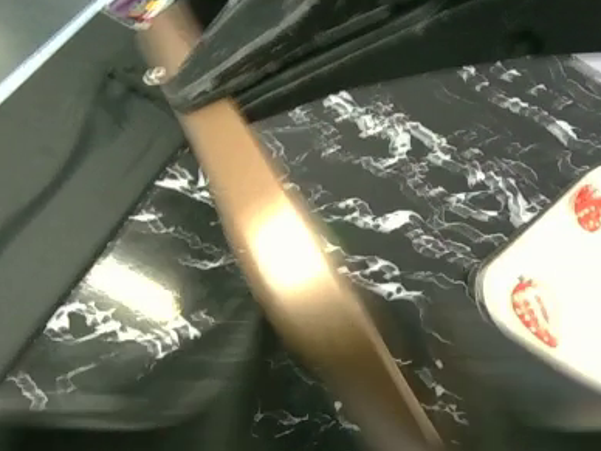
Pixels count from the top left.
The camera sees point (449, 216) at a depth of 52.2 centimeters.
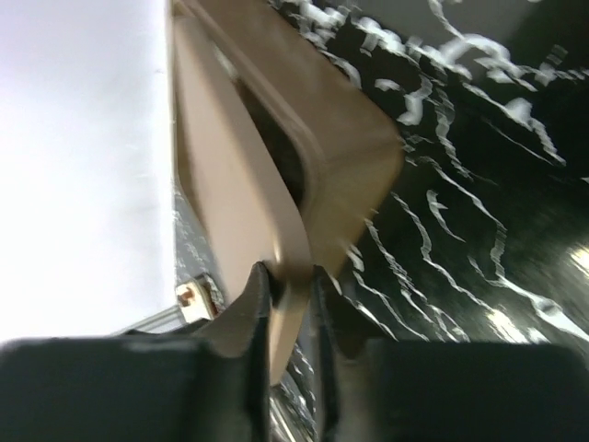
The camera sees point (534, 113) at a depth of 13.4 centimeters.
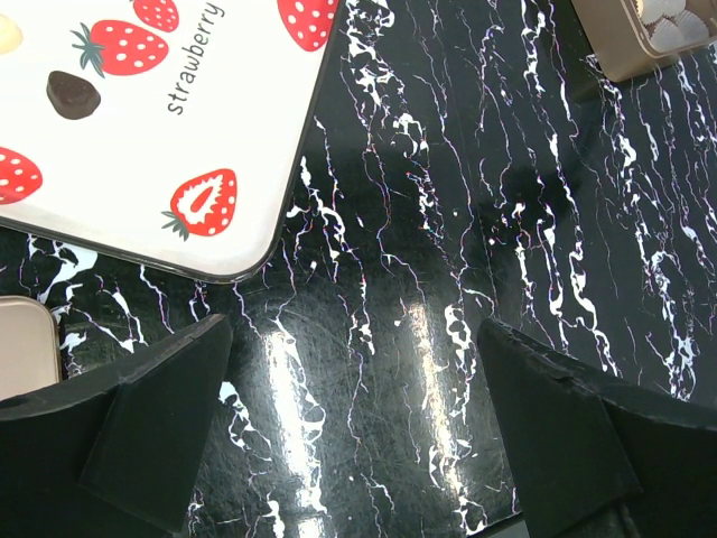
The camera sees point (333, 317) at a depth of 36.6 centimeters.
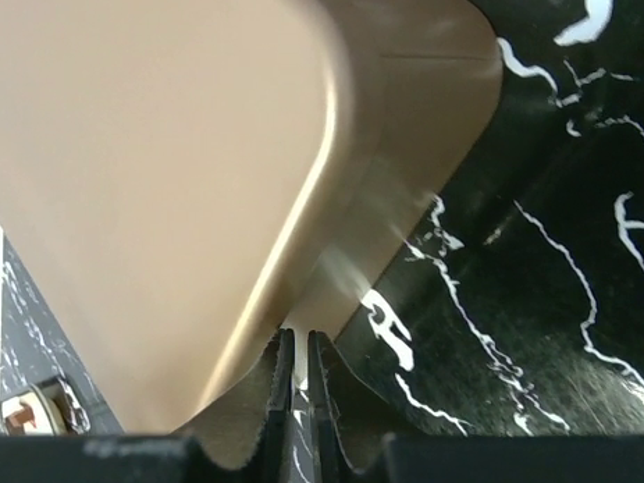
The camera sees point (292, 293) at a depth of 14.0 centimeters.
